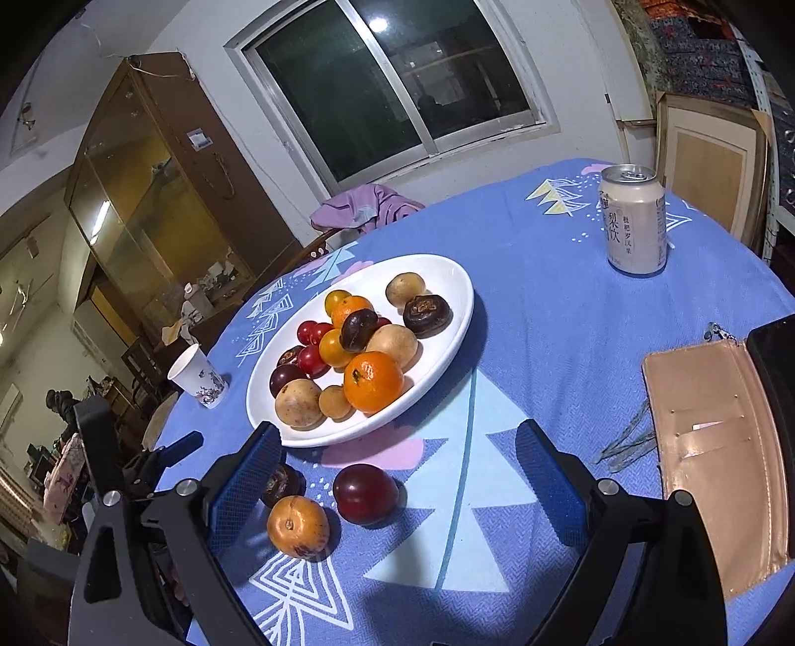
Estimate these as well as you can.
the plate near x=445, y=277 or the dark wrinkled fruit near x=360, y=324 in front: dark wrinkled fruit
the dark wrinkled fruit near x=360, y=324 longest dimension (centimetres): 4
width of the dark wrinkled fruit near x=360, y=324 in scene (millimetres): 25
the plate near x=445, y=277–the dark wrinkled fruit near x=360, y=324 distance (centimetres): 11
